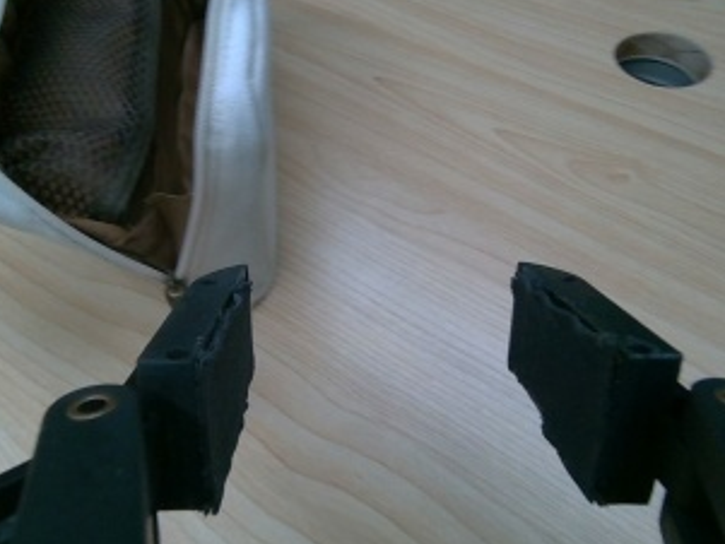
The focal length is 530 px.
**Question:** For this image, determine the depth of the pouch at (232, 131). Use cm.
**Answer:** That's 14.5 centimetres.

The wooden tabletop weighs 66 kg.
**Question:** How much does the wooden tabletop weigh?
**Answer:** The wooden tabletop weighs 66 kg.

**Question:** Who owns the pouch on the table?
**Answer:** The photo doesn't show who owns the pouch, so I can't tell.

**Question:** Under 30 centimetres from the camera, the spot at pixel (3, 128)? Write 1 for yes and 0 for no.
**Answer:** 1

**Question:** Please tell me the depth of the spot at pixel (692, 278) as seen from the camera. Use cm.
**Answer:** Its depth is about 21.7 centimetres.

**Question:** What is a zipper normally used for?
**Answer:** A zipper is normally used to open and close things such as bags and clothes.

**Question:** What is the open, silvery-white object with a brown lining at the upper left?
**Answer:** It is a zippered pouch or small bag.

